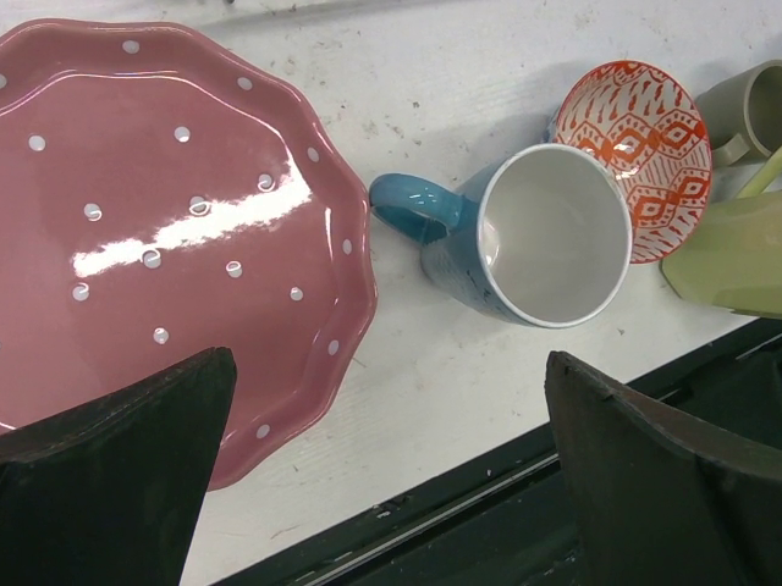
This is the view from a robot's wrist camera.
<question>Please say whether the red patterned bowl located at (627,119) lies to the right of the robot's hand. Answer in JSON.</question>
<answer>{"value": true}</answer>
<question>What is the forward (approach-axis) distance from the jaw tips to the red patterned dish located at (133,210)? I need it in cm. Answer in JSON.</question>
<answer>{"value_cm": 8.8}</answer>
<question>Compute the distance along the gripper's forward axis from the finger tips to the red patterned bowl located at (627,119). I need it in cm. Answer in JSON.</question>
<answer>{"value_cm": 23.0}</answer>
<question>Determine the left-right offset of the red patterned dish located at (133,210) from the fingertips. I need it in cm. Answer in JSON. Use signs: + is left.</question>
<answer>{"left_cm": 11.2}</answer>
